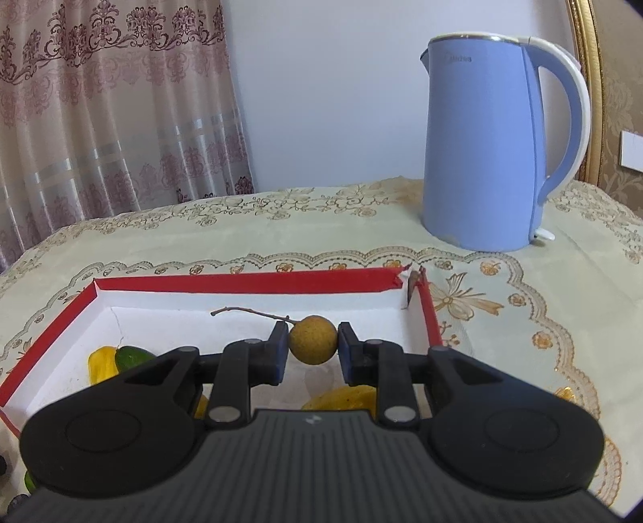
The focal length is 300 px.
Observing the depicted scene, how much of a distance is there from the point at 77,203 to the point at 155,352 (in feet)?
2.80

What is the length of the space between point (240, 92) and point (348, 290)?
47.29 inches

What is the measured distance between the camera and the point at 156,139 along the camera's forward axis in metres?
0.93

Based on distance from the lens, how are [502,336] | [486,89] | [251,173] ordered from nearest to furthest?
[502,336]
[486,89]
[251,173]

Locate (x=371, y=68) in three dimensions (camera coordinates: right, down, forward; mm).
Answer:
(207, -646, 881)

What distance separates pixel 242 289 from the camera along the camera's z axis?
237mm

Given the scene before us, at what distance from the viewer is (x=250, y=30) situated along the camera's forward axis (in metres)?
0.95

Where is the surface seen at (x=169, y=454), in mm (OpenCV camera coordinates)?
(-26, 36, 41)

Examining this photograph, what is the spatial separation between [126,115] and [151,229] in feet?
2.12

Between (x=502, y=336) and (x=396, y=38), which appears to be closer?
(x=502, y=336)

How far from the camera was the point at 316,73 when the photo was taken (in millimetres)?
965

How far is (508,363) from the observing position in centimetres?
15.9

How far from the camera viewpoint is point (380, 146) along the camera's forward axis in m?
1.02

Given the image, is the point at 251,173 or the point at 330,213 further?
the point at 251,173

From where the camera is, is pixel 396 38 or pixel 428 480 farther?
pixel 396 38

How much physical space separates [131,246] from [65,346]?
0.770 ft

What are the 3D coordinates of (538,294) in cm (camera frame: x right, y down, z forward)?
(20.1, 3.5, 20.9)

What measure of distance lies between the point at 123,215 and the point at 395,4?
104.2 cm

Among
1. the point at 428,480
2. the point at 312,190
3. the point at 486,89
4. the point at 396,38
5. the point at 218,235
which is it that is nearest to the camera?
the point at 428,480

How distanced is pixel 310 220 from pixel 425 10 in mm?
893

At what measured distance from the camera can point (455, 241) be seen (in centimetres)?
30.2

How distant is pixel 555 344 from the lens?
6.25 inches

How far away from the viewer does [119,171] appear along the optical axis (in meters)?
0.84
